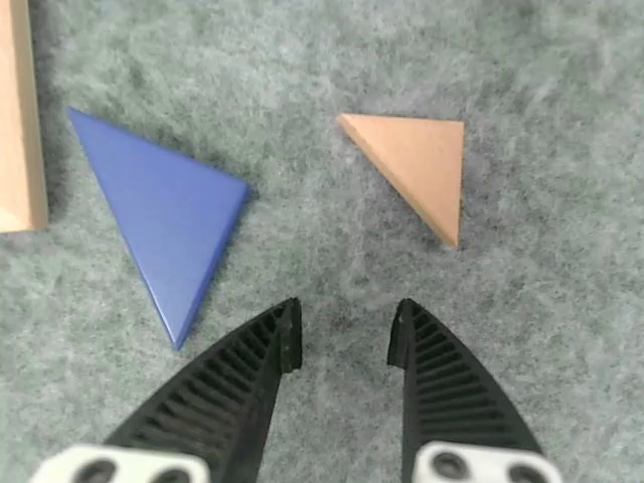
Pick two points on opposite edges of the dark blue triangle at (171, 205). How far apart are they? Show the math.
True size ≈ 3.1 cm
Endpoints: (120, 229), (233, 177)
Size in pixels = sqrt((233 - 120)^2 + (229 - 177)^2) = 124 px
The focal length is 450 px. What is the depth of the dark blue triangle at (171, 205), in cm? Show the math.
Distance = focal length * true size / size in pixels = 450 * 3.1 / 124 = 11.2 cm
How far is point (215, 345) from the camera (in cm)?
10.2
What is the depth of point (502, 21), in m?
0.131
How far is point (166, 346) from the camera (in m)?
0.126
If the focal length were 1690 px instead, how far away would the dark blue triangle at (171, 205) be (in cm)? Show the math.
Distance = focal length * true size / size in pixels = 1690 * 3.1 / 124 = 42.2 cm
